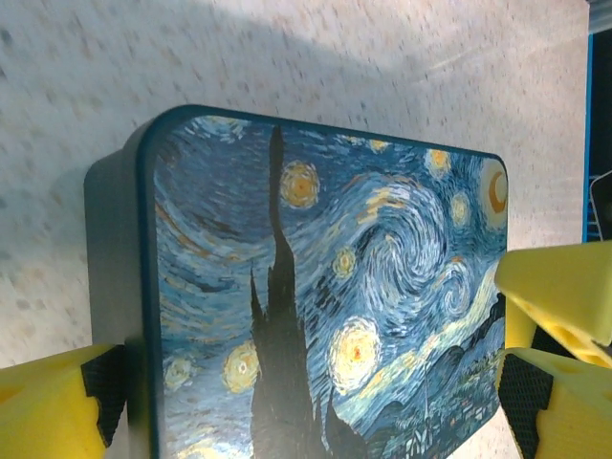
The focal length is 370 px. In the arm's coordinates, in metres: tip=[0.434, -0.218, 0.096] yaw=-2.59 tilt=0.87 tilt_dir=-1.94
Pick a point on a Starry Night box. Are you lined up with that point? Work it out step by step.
Starry Night box: at (292, 273)
Spot straight below the gripper: (290, 357)
Error right in the image ≈ 0.000 m
Error up in the image ≈ 0.022 m
Image right, in the arm's axes = (cos(yaw), sin(yaw)) = (cos(-2.59), sin(-2.59)) = (-0.852, -0.524)
Image up, in the arm's axes = (-sin(yaw), cos(yaw)) = (0.524, -0.852)
Move = error right × image right + error up × image up = 0.000 × (-0.852, -0.524) + 0.022 × (0.524, -0.852) = (0.012, -0.019) m
Goal = tip + move = (0.434, -0.218) + (0.012, -0.019) = (0.446, -0.237) m
Distance to move = √(0.012² + (-0.019)²) = 0.022 m
Lined up (within 0.02 m)? 0.022 ≥ 0.02, so no
